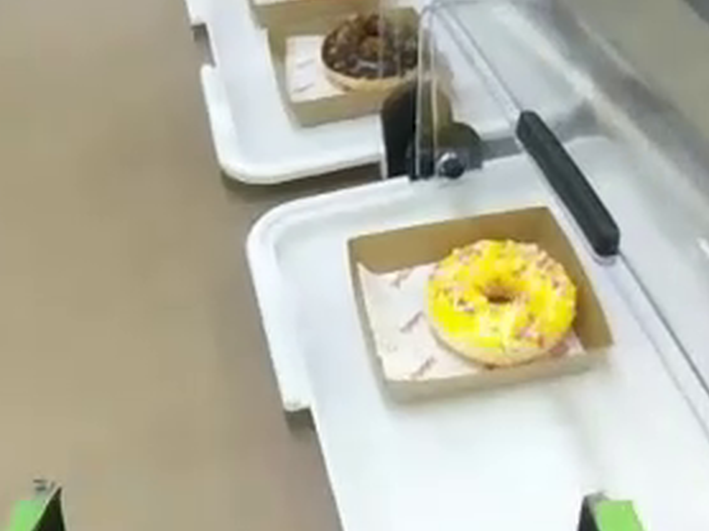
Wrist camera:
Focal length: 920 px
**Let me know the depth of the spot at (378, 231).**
Approximately 65.6 cm

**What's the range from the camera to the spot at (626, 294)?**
Approximately 35.4 cm

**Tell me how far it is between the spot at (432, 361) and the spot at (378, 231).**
Approximately 12.5 cm

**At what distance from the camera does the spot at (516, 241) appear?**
Approximately 63.2 cm

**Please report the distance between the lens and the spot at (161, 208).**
Approximately 71.8 cm

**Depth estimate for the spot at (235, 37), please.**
Approximately 87.7 cm

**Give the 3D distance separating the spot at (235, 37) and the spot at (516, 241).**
Approximately 39.1 cm

